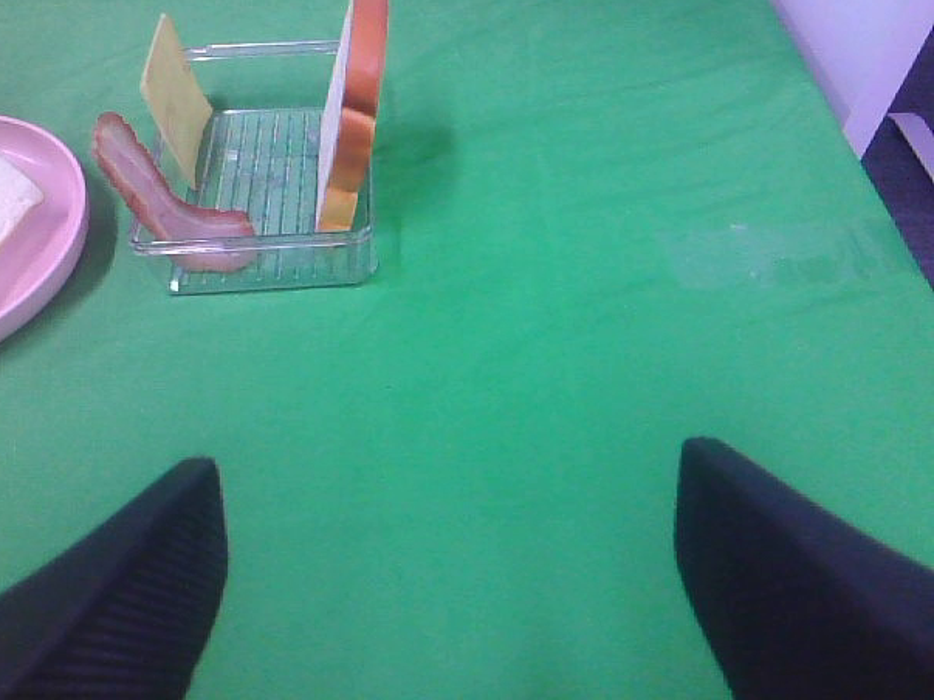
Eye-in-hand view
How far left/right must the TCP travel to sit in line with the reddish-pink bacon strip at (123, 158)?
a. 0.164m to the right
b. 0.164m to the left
b
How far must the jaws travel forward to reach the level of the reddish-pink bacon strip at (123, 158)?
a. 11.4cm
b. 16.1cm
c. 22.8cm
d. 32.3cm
d
